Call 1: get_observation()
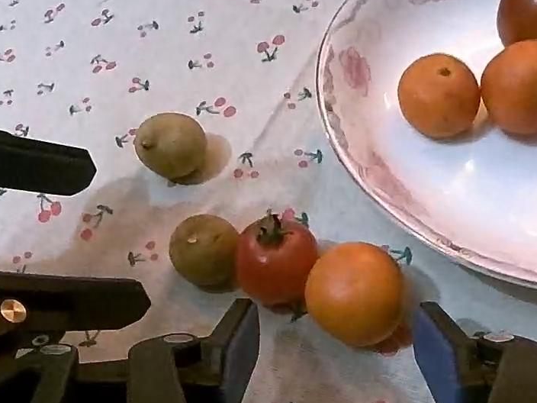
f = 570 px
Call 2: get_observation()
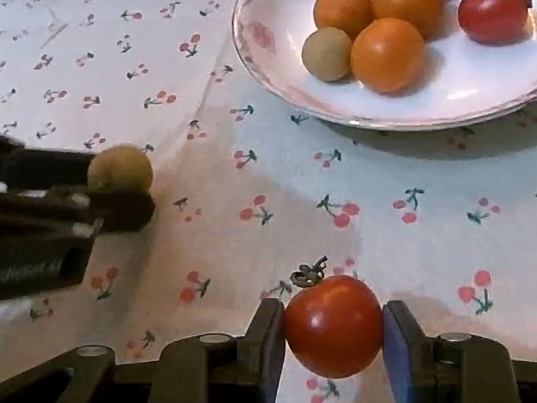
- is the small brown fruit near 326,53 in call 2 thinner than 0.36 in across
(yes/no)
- No.
